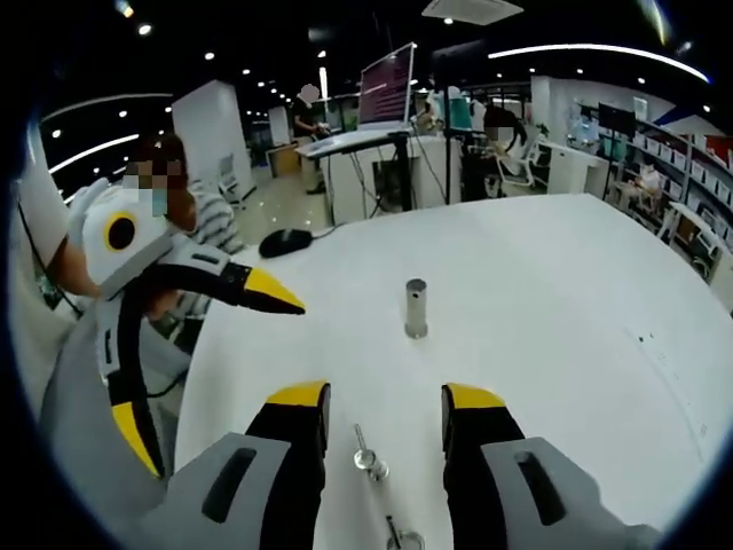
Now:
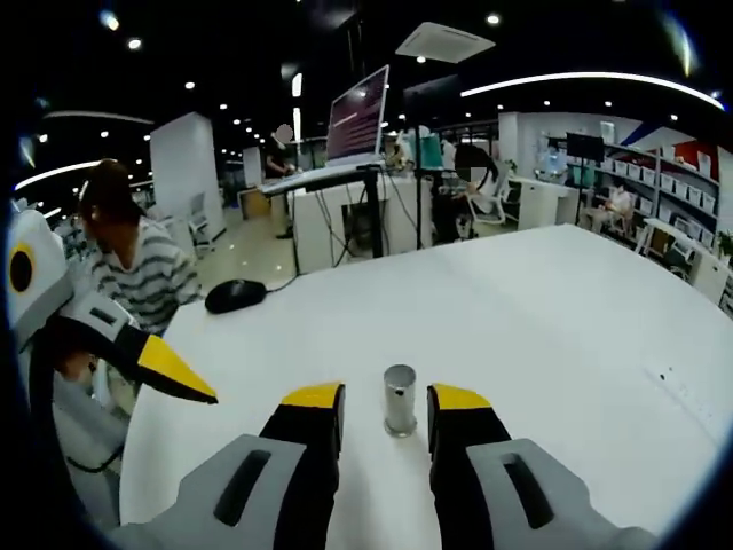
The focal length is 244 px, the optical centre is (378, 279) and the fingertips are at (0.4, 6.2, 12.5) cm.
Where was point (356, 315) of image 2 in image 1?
[388, 257]
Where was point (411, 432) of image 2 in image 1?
[424, 335]
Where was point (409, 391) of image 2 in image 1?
[422, 295]
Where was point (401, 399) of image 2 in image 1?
[416, 302]
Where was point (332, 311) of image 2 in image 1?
[369, 253]
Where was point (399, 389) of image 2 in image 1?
[415, 293]
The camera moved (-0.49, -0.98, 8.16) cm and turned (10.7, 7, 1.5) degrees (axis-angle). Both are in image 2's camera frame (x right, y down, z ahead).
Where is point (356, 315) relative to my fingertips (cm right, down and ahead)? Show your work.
Same point in image 1: (388, 257)
Lens distortion: too large to triangulate
Depth ≈ 30.4 cm
Right of the camera = (x − centre x) × depth ÷ focal length = (356 − 378) × 30.4 ÷ 244 = -2.7 cm
Down from the camera = (y − centre y) × depth ÷ focal length = (315 − 279) × 30.4 ÷ 244 = 4.5 cm
Offset = (right, down, depth) − fingertips = (-2.7, 4.5, 30.4) − (0.4, 6.2, 12.5) = (-3.1, -1.7, 17.9) cm
Would the fingertips close on that exact spot? no
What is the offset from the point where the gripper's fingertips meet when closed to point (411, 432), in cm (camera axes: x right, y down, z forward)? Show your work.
Same point in image 1: (424, 335)
Lens distortion: too large to triangulate
Depth ≈ 15.7 cm
Right of the camera ≈ 2.5 cm
Down from the camera ≈ 11.5 cm
Offset = (right, down, depth) − fingertips = (2.5, 11.5, 15.7) − (0.4, 6.2, 12.5) = (2.1, 5.3, 3.2) cm
Would the fingertips close on that exact spot? no
